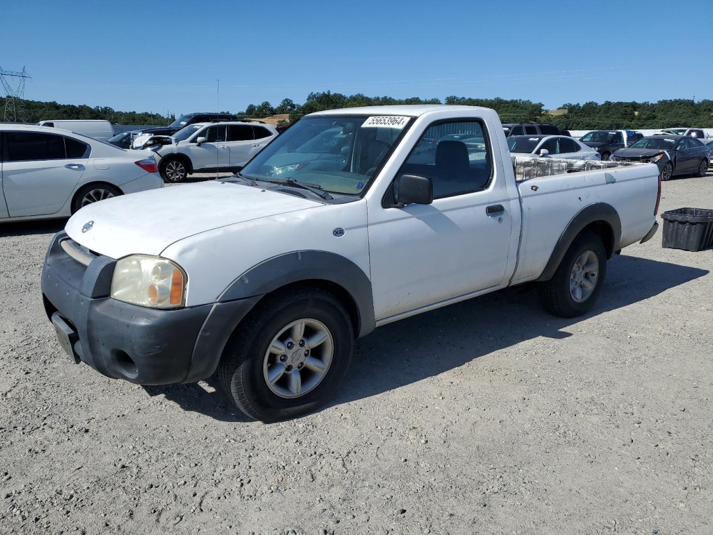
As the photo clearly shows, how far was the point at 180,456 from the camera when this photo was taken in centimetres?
330

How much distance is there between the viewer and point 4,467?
3165mm

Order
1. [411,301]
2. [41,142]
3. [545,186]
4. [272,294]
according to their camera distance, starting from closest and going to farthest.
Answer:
[272,294], [411,301], [545,186], [41,142]

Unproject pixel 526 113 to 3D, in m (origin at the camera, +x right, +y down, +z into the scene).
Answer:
(13.68, -12.43, 48.83)

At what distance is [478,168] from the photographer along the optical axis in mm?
4579

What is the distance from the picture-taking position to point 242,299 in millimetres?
3247

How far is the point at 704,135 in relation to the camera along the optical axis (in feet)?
102

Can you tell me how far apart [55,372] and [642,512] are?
376 centimetres

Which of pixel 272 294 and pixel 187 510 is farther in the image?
pixel 272 294

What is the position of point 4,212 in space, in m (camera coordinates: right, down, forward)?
(-5.00, -0.78, 8.59)

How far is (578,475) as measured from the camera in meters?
3.20

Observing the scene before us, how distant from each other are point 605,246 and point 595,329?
0.93m

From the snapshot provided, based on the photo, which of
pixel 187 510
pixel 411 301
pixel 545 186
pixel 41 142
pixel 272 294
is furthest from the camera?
pixel 41 142

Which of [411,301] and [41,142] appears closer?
[411,301]

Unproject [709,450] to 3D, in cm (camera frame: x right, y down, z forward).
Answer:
(201, 104, 346)

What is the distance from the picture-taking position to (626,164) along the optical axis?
250 inches

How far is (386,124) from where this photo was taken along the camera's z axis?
14.1ft

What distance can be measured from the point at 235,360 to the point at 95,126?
22059 millimetres

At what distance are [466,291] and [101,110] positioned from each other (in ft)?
195

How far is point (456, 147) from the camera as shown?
4524mm

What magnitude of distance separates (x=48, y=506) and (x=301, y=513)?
1201 millimetres

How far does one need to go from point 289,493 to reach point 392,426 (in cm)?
85

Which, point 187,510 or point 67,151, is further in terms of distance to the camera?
point 67,151
